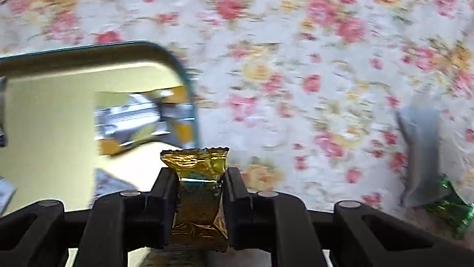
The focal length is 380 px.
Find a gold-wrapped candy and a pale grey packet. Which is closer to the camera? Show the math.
Gold-wrapped candy: pixel (196, 194), depth ≈ 14.1 cm
Pale grey packet: pixel (419, 153), depth ≈ 25.7 cm
Comparison: 14.1 < 25.7
Closer to the camera: gold-wrapped candy
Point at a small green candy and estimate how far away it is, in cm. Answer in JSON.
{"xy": [451, 209], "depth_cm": 24.2}
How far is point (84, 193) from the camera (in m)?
0.272
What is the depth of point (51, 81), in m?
0.298
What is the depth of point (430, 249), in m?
0.064
